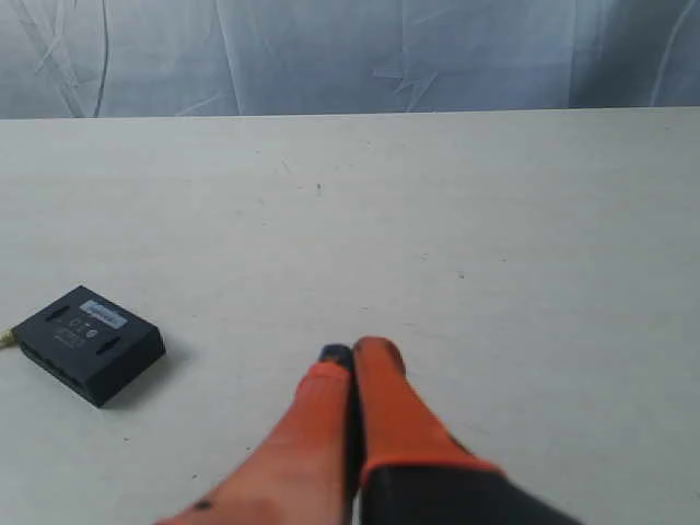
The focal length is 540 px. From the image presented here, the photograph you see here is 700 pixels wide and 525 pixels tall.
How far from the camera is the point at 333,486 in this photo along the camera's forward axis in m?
0.067

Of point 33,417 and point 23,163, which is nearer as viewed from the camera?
point 33,417

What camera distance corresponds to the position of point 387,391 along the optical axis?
0.093 metres

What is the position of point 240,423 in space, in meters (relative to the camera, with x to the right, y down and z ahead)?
(-0.063, 0.107, 0.314)

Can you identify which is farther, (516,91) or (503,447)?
(516,91)

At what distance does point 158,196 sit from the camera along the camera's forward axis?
1.763 ft

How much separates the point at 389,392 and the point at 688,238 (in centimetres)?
43.8

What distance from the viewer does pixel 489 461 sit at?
28.8cm

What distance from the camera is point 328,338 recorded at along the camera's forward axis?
36.7cm

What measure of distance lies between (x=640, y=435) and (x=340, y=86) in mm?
608

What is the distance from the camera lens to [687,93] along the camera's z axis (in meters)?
0.725

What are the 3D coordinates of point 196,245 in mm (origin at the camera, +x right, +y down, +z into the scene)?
(-131, 5, 465)

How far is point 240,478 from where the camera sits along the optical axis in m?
0.069

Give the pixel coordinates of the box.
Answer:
(90, 342)

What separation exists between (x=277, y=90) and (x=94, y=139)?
0.265m

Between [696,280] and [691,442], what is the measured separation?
150 mm

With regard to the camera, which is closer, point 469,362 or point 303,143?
point 469,362

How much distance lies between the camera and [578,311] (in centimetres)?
37.7
